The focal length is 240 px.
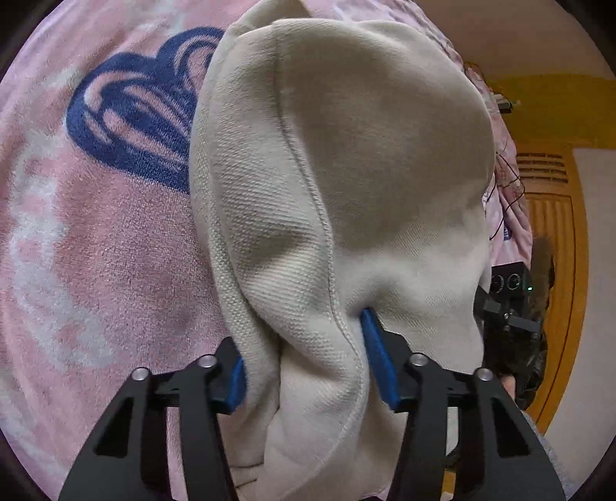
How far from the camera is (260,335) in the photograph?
9.2 cm

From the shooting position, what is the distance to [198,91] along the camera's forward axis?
9.2cm

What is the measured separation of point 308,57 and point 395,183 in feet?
0.240

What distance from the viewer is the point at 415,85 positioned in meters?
0.092

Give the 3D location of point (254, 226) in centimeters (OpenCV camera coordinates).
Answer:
(-1.9, -1.0, 8.1)

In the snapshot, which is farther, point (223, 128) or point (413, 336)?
point (413, 336)

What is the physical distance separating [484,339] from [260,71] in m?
0.295

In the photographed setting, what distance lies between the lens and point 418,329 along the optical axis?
0.410 ft

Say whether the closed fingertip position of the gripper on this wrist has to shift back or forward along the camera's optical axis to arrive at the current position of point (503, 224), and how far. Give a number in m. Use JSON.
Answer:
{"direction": "forward", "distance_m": 0.477}

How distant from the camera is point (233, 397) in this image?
0.066 m

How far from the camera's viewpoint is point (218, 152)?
76 mm

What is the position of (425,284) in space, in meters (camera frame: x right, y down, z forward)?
(0.067, 0.017, 0.126)

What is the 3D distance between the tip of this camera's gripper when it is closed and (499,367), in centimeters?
22.2

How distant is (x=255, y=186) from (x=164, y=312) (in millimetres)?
72

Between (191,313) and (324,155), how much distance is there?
94 millimetres

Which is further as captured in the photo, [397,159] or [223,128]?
[397,159]

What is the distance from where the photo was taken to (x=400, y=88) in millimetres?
92

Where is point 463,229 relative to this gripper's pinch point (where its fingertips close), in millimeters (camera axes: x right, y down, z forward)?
(111, -53, 14)

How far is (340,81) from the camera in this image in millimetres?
82

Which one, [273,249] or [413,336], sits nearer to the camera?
[273,249]

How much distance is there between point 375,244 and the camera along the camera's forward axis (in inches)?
4.61

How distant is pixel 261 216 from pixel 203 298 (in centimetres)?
5.5

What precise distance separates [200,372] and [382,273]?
0.310ft

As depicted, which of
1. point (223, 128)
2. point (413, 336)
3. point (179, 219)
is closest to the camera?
point (223, 128)

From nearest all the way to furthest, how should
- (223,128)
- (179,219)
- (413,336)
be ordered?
(223,128) < (179,219) < (413,336)

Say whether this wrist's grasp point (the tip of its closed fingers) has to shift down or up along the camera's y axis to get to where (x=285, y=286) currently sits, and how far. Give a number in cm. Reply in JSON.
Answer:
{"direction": "up", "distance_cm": 2.4}

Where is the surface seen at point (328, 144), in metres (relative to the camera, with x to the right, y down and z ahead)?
(0.008, -0.046, 0.092)
